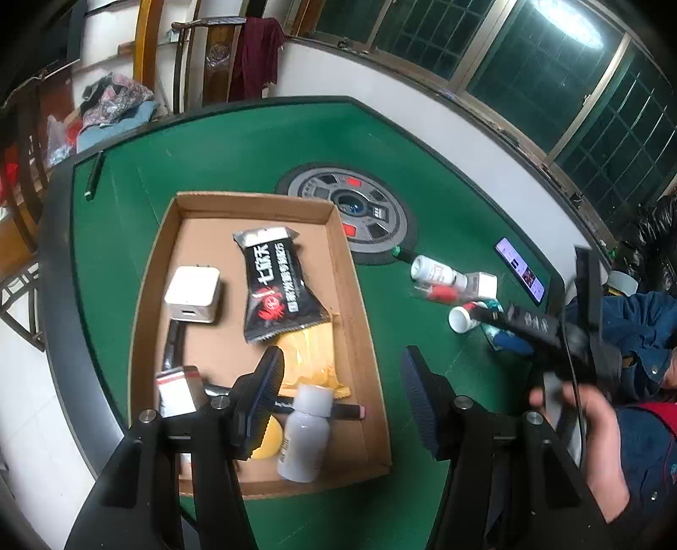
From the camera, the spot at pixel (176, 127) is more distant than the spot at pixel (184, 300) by 19.3 centimeters.
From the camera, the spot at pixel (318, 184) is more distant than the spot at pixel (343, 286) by 11.0 centimeters.
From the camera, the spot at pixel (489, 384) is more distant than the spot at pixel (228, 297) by 4.0 centimeters.
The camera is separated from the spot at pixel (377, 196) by 41.5 centimeters.
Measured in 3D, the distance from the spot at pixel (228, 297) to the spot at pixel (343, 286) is 12.0 centimeters.
